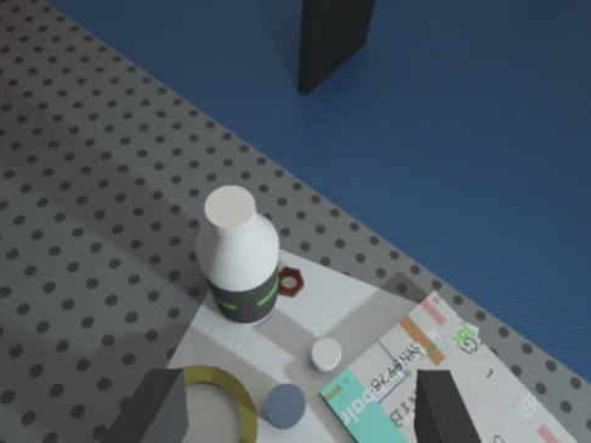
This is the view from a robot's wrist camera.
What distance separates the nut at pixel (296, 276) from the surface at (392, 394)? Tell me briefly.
14.0 cm or so.
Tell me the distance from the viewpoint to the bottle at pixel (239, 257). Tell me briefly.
Approximately 28.7 cm.
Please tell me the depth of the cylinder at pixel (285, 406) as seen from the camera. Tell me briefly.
Depth: 34.0 cm.
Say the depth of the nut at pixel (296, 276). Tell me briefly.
42.7 cm or so.
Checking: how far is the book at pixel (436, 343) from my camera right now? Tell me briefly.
Close to 39.3 cm.
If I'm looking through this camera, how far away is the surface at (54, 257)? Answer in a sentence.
It's about 43.9 cm away.
